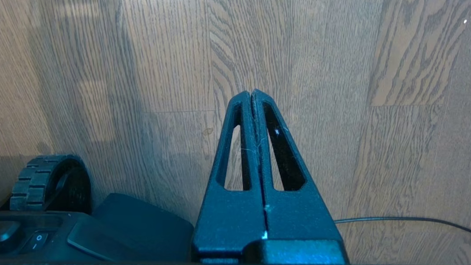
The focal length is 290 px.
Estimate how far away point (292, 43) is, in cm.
43.4
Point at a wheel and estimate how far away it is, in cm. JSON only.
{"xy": [51, 188], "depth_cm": 44.6}
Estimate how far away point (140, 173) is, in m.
0.552
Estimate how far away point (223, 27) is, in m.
0.431
